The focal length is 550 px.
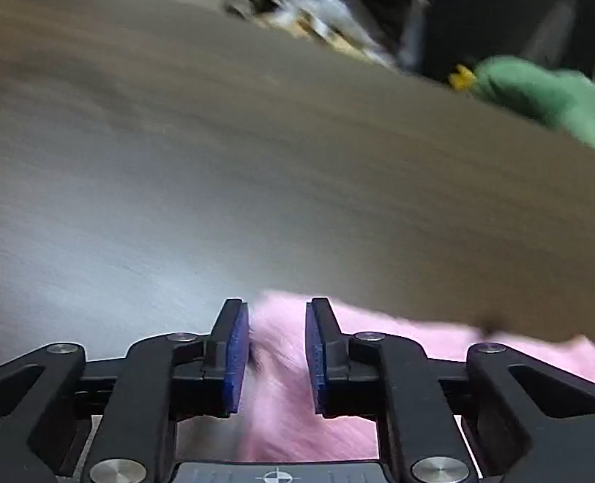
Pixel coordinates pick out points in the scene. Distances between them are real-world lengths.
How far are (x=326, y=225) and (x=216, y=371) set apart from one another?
169 millimetres

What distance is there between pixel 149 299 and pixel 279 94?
0.616ft

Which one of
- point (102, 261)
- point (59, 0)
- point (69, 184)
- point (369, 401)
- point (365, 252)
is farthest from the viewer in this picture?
point (59, 0)

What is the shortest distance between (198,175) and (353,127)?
12.2cm

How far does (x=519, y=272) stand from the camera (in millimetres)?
281

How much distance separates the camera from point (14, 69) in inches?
10.54

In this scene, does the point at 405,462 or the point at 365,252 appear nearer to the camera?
the point at 405,462

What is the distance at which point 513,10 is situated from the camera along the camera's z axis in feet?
3.56

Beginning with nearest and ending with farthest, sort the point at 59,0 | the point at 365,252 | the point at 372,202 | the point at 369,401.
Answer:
the point at 369,401, the point at 365,252, the point at 372,202, the point at 59,0

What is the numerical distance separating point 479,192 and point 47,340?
0.859 feet

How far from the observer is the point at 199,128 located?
283 mm

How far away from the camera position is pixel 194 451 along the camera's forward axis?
0.519ft

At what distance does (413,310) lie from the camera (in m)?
0.24

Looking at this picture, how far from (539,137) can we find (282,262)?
311 mm

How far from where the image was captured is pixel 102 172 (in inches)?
9.25

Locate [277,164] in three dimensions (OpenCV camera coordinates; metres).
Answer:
(-0.011, -0.040, 0.281)

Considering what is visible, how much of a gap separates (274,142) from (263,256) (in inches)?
3.46

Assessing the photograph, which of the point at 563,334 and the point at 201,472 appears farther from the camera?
the point at 563,334

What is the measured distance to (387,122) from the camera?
356mm

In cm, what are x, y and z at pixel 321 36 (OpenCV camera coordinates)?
(6.4, -51.6, 131.3)

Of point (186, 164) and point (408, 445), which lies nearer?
point (408, 445)

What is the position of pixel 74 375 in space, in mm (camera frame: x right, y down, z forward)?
(-39, 24, 88)

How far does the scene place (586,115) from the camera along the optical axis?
1003mm
